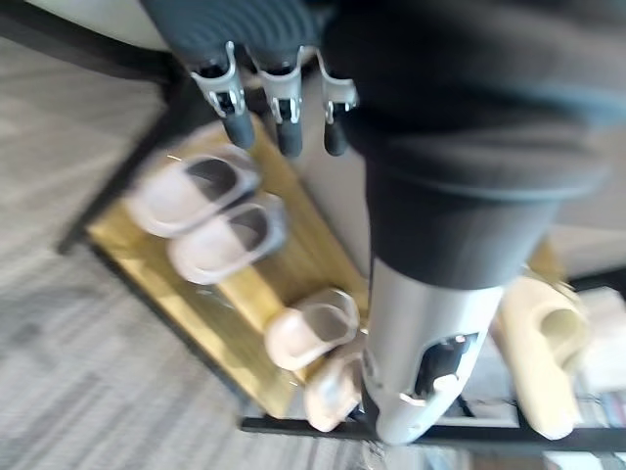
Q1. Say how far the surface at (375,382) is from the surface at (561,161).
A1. 4.2 inches

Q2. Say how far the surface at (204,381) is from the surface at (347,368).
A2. 15.0 inches

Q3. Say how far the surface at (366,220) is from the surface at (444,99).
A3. 23.1 inches

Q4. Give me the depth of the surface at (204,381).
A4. 30.0 inches

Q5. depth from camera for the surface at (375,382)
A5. 5.3 inches

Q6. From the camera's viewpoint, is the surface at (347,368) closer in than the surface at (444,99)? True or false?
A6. false

